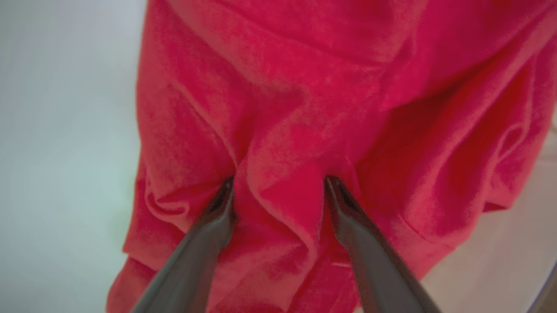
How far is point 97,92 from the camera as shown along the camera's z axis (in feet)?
0.30

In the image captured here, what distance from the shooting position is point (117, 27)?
0.08 meters

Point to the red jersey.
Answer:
(305, 87)

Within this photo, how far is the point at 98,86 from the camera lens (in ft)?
0.30
